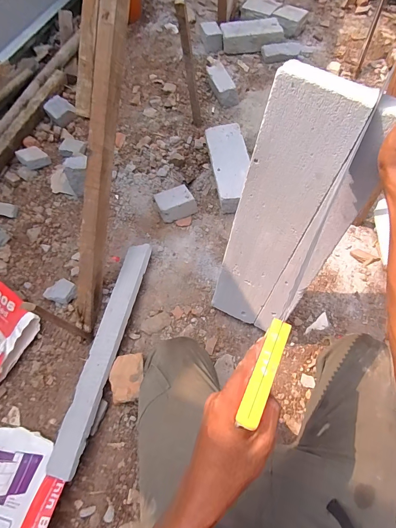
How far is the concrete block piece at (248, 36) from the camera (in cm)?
137.7
